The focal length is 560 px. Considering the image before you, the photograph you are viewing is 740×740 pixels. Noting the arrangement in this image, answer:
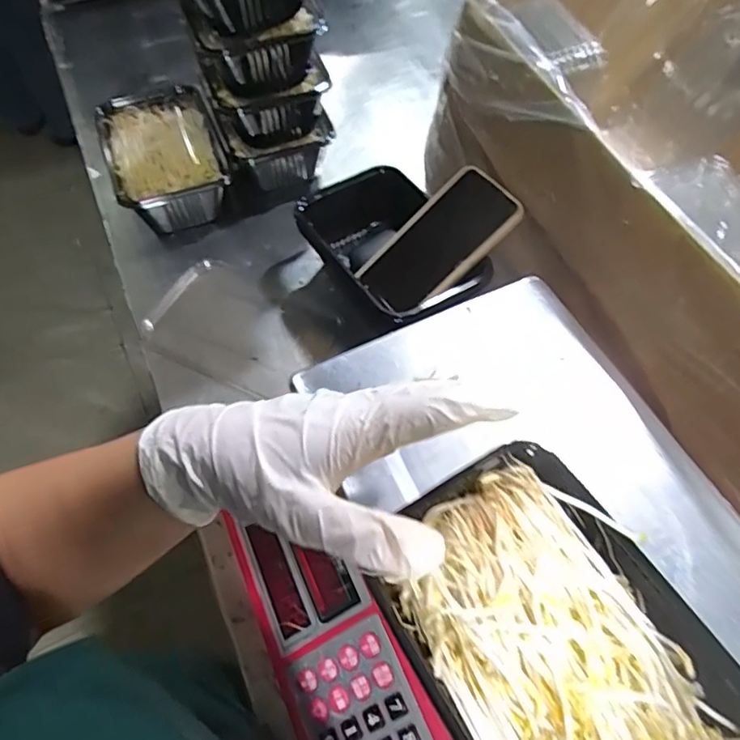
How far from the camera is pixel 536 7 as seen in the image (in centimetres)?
49.9

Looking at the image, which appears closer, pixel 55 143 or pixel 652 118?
pixel 652 118

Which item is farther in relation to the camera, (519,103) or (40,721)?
(519,103)

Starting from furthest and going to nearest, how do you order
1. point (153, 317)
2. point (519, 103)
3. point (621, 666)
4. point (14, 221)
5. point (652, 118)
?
point (14, 221), point (652, 118), point (153, 317), point (519, 103), point (621, 666)

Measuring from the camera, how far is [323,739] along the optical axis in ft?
1.137

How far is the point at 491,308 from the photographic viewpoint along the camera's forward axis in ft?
1.397

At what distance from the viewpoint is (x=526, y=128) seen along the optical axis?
1.530 ft

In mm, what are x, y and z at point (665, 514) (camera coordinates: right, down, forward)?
(196, 96, 370)

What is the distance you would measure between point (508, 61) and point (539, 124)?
0.193 feet

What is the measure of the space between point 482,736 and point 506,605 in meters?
0.058

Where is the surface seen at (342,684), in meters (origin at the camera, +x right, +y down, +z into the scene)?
(-0.018, 0.199, 0.353)

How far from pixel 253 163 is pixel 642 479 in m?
0.484

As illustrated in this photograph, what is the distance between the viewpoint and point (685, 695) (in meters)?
0.259

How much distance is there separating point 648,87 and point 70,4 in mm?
879

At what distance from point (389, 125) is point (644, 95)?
0.315 metres

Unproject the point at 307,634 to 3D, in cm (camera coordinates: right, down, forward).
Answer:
(-4.2, 17.7, 37.2)

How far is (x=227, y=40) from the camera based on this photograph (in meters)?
0.497

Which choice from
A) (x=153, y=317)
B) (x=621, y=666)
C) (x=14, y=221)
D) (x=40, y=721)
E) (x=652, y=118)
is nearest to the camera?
(x=40, y=721)

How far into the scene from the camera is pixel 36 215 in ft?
5.910

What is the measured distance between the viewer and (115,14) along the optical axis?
0.909 metres

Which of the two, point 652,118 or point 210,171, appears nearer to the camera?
point 210,171

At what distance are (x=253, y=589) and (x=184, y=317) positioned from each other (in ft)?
0.954

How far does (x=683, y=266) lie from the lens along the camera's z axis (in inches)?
14.47
